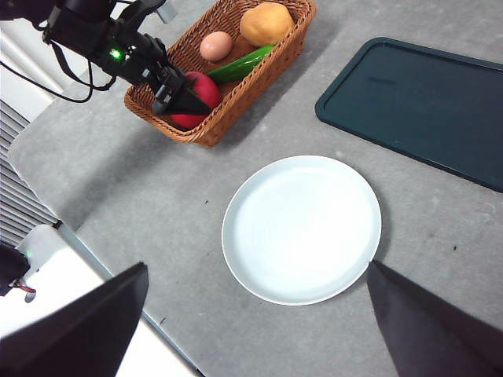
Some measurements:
camera view, up or down, to get the fingers pointed at the tomato
Answer:
Up
How far ahead, along the approach direction, is the tomato from the gripper fingers?
Answer:
15.8 inches
how should u move the fingers to reach the dark tray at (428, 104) (side, height, depth)
Answer:
Right: 8.3 inches, then up: 0.4 inches, then forward: 13.6 inches
How far are the tips of the gripper jaws from the plate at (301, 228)?
Answer:
11.7 inches
How far to the left or right of where the gripper is pointing is the tomato?
Answer:
Left: 2.8 inches
